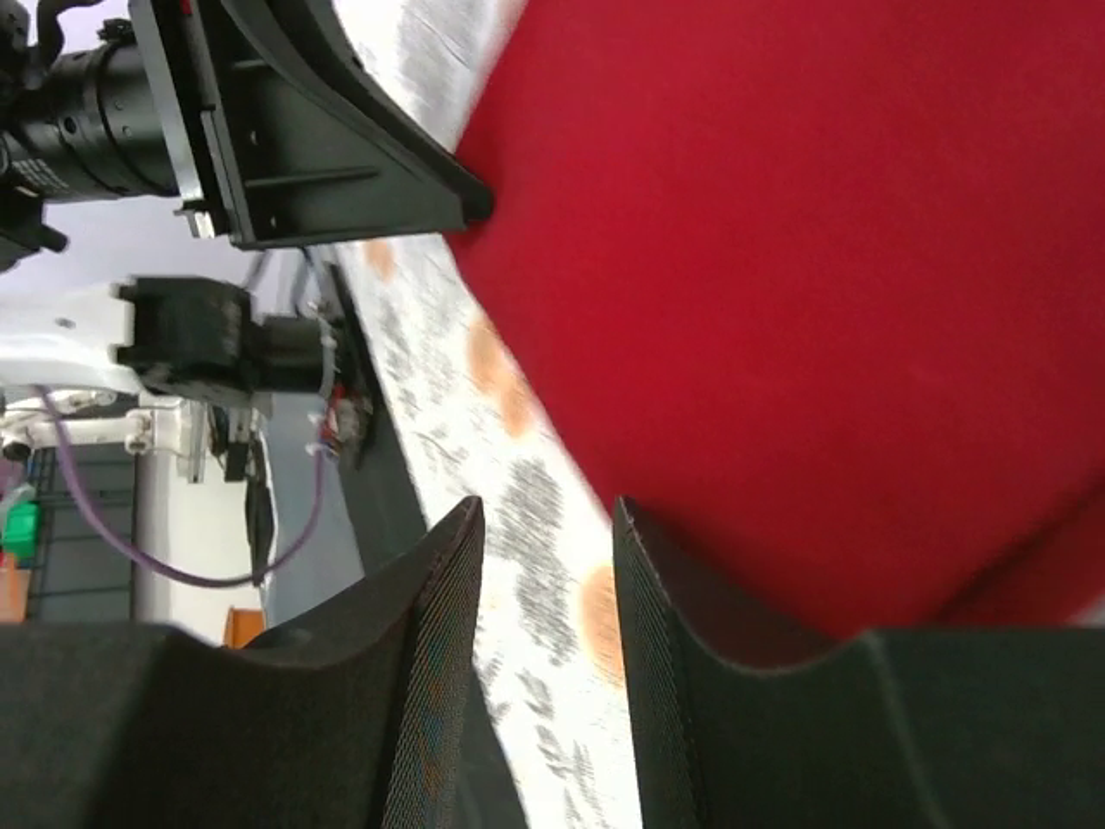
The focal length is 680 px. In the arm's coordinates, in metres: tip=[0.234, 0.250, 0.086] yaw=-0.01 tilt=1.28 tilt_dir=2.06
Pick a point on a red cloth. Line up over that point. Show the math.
Red cloth: pixel (784, 266)
Where the gripper would land: (699, 509)
Offset right in the image ≈ 0.025 m
Offset up in the image ≈ 0.058 m
Image right, in the arm's axes = (cos(yaw), sin(yaw)) = (cos(-0.01), sin(-0.01)) = (1.000, -0.010)
Image up, in the arm's axes = (-sin(yaw), cos(yaw)) = (0.010, 1.000)
Move = offset right · image right + offset up · image up = 0.025 · (1.000, -0.010) + 0.058 · (0.010, 1.000) = (0.026, 0.058) m
Target = tip + move = (0.234, 0.250) + (0.026, 0.058) = (0.260, 0.308) m
Length of the move = √(0.026² + 0.058²) = 0.064 m
Lined up to begin with (within 0.02 m)? 0.064 ≥ 0.02, so no
